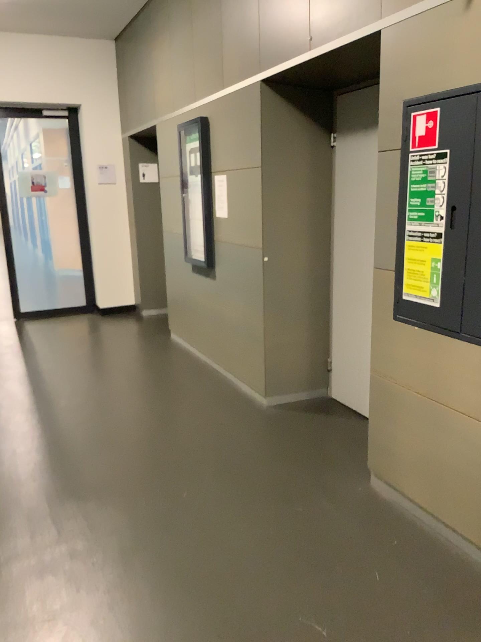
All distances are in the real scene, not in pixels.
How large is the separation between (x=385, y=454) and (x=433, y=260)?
0.96 meters

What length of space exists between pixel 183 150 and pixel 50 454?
277 cm

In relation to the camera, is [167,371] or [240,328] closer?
[240,328]

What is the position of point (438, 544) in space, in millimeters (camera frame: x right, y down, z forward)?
(825, 954, 2223)

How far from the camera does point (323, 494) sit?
261cm

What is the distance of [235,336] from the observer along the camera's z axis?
3959mm

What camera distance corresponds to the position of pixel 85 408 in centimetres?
373

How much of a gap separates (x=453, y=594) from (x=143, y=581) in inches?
45.3

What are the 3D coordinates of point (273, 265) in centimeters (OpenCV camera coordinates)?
(22, -31, 346)

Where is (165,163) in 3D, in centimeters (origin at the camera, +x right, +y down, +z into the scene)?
(-67, -137, 486)

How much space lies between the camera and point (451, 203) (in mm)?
1988

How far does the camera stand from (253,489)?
8.76 ft

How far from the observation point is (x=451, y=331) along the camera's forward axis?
6.78 feet

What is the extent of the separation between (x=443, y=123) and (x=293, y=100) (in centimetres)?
151

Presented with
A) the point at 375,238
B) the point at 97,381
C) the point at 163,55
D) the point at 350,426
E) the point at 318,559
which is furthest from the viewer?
the point at 163,55

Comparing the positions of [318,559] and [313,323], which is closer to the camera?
[318,559]

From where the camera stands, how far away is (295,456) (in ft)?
9.82

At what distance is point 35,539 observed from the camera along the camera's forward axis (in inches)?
91.0

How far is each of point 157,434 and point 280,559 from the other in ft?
4.48

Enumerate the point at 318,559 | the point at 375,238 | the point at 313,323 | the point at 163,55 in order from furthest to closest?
the point at 163,55, the point at 313,323, the point at 375,238, the point at 318,559

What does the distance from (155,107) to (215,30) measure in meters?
1.37

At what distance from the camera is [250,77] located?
126 inches

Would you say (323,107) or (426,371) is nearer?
(426,371)
